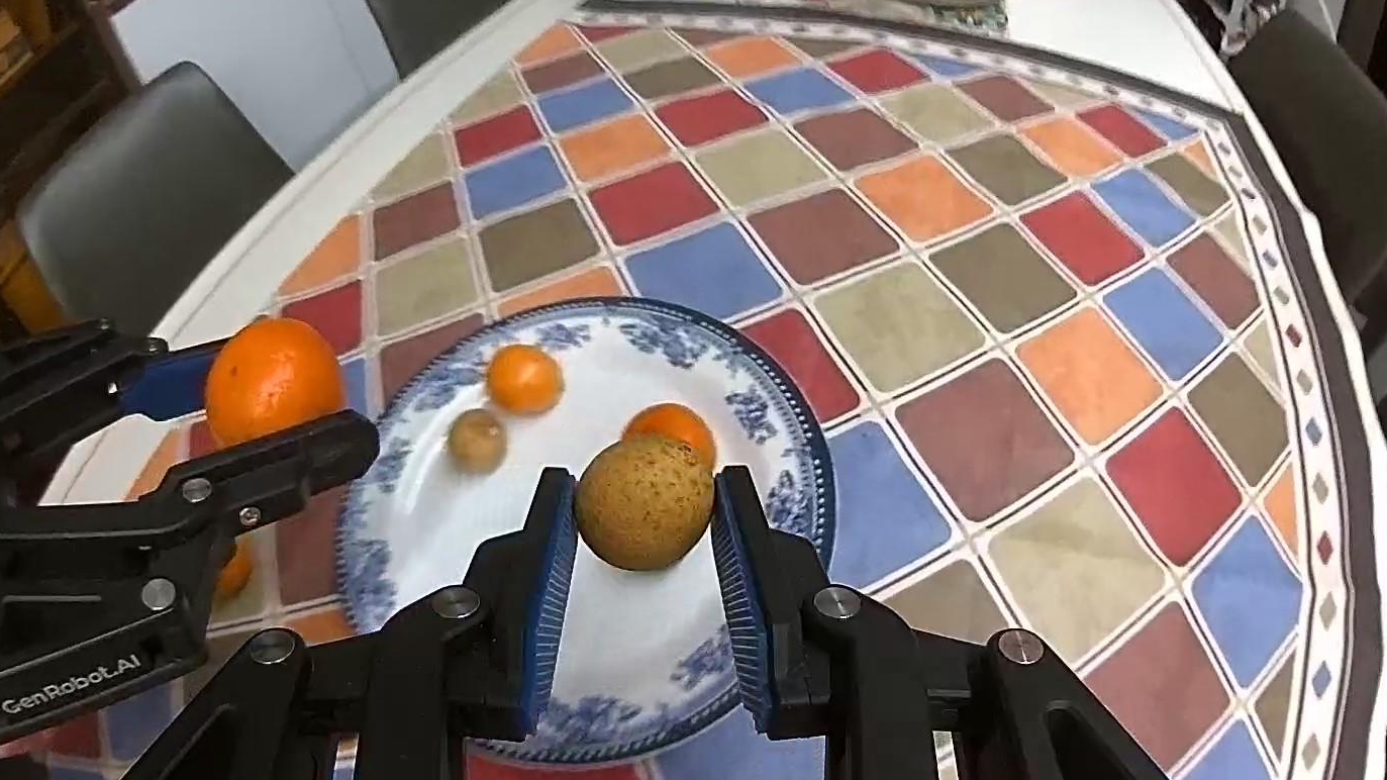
Toward the blue-and-white plate at column 642, row 668, the small speckled brown fruit at column 648, row 490 must move in the image in this vertical direction: down.
the small speckled brown fruit at column 648, row 490 is the destination; in depth from the camera, the blue-and-white plate at column 642, row 668 goes closer
